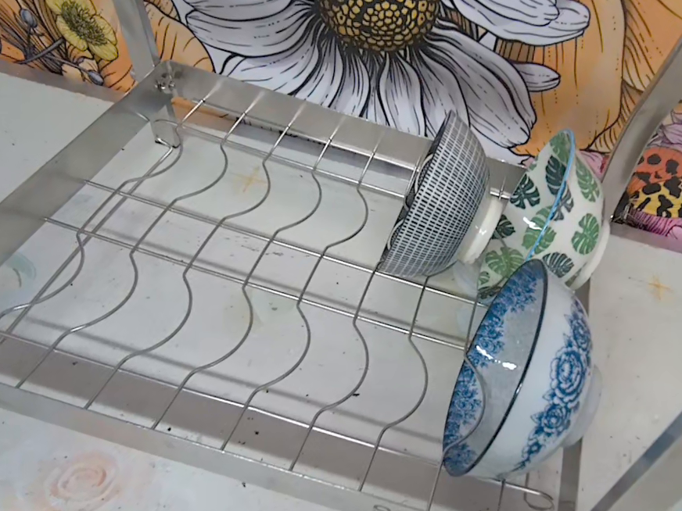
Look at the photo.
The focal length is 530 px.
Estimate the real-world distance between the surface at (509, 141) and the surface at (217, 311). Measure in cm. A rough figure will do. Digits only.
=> 30
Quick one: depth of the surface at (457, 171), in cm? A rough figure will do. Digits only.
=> 32
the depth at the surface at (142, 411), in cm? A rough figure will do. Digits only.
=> 35
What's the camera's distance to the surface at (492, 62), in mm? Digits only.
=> 461
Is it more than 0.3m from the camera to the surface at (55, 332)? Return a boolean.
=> True
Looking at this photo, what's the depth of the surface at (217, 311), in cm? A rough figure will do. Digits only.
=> 41
